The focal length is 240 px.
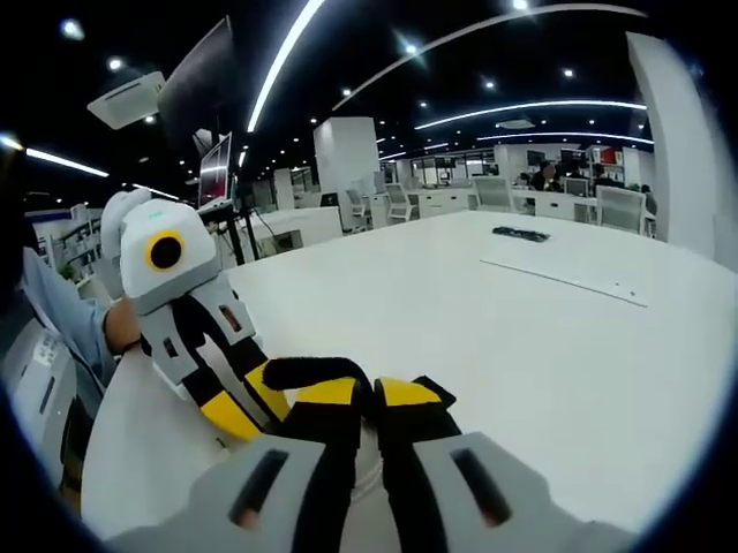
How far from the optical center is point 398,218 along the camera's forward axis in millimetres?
3734

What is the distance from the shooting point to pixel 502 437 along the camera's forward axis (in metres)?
0.114

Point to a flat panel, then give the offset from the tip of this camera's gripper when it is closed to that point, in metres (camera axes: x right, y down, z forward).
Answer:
(566, 271), offset (0.323, -0.061, 0.183)

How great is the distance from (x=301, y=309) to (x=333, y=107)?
541.0 cm

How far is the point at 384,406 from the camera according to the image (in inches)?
3.37

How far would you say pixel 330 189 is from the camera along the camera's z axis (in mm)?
5207

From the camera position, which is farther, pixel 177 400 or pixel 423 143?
pixel 423 143

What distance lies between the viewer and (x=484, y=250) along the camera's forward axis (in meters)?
0.463

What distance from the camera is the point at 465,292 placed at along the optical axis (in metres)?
0.309

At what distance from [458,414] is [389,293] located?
0.213m

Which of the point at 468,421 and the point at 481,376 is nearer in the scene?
the point at 468,421

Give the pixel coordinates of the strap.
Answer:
[301,371]

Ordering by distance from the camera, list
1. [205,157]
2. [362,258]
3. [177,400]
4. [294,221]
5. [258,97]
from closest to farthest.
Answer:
[177,400], [362,258], [205,157], [294,221], [258,97]

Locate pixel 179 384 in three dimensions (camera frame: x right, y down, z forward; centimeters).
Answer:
(-10.4, 6.0, 9.4)

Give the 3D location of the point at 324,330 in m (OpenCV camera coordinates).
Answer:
(-0.050, 0.063, 0.268)

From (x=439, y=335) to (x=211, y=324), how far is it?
0.201 m

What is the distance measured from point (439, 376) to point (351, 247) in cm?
49.7

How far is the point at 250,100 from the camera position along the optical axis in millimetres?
3207

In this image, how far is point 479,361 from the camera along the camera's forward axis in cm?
18.8
